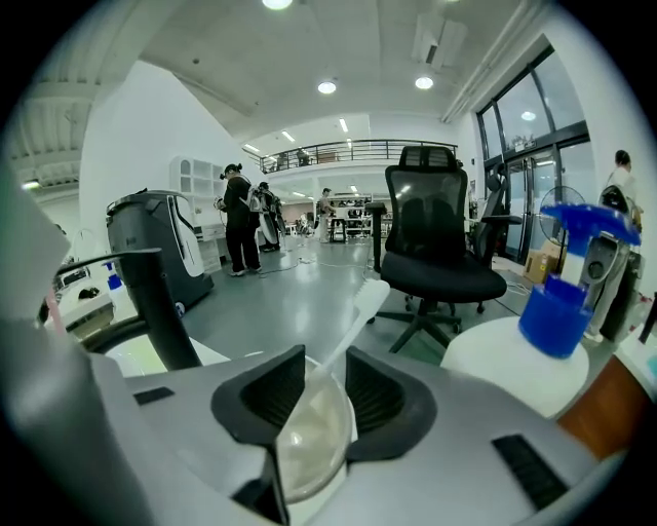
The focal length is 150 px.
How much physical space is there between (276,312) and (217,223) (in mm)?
1679

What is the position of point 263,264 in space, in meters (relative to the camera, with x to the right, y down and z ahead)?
(-1.088, -0.096, 2.464)

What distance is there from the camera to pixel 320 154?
16.125ft

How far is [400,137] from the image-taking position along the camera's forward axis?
13.514 ft

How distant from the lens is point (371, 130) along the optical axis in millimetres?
4371

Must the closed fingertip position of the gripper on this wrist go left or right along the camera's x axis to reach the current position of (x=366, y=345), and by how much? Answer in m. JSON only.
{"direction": "right", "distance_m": 0.219}

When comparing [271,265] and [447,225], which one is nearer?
[447,225]

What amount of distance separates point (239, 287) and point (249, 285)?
0.118 meters

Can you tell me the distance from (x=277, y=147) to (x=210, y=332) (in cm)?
779.1

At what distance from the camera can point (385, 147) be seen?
4345 millimetres

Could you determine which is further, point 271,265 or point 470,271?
point 271,265

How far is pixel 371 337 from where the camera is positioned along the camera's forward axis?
0.848 metres

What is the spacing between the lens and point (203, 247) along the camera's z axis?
5.979 feet

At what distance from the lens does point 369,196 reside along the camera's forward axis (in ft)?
17.668

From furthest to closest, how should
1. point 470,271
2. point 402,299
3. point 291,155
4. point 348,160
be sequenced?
point 291,155 → point 348,160 → point 402,299 → point 470,271

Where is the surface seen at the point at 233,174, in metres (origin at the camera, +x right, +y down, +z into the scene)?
(-1.174, -1.191, 1.554)

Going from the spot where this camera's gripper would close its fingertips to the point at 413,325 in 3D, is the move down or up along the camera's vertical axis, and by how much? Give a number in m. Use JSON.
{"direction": "down", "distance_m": 0.235}

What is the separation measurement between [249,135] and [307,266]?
628.1cm

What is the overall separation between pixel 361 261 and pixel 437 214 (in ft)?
5.653

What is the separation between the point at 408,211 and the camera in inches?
32.50

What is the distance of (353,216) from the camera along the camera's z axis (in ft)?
17.417

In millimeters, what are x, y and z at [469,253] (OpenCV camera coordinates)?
(829, -101, 720)

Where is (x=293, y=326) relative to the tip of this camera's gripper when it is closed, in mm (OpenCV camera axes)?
(-230, 321, 881)

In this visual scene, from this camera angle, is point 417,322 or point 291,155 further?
point 291,155

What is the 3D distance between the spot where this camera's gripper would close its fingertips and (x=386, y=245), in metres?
0.904

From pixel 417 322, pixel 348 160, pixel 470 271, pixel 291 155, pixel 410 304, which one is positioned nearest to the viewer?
pixel 470 271

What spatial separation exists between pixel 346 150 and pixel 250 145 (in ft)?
14.184
